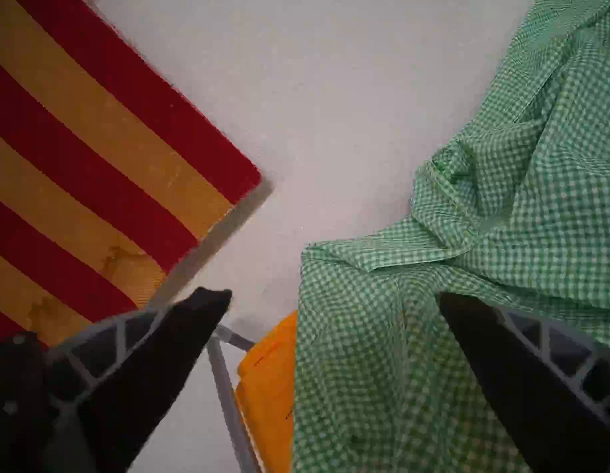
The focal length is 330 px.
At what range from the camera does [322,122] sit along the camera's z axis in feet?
1.177

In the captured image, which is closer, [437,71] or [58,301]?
[58,301]

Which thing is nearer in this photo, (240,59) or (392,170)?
(240,59)

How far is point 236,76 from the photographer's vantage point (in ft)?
1.030

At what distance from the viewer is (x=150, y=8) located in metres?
0.267

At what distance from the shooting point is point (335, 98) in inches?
13.94

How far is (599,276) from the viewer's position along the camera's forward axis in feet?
0.535

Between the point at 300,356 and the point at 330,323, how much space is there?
0.037m

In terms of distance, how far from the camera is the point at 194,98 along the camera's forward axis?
310mm

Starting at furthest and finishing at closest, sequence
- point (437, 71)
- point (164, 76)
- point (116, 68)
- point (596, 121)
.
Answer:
point (437, 71), point (164, 76), point (116, 68), point (596, 121)

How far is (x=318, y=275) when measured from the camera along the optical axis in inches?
11.39

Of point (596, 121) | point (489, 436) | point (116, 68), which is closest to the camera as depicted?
point (489, 436)

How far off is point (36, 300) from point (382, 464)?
35.3 cm

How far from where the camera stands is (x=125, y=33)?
26.9 cm

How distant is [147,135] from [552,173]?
338mm

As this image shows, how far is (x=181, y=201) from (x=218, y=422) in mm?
323

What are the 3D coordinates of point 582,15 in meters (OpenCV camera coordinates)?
(0.320, -0.254, 0.279)

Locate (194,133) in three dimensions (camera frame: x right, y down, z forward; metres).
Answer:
(-0.109, -0.100, 0.313)

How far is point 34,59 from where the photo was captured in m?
0.241

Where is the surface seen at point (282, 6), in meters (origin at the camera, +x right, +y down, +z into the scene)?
(-0.026, -0.234, 0.303)

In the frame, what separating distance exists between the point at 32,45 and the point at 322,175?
1.034ft

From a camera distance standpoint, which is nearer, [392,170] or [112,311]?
[112,311]

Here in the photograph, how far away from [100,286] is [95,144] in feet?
0.472
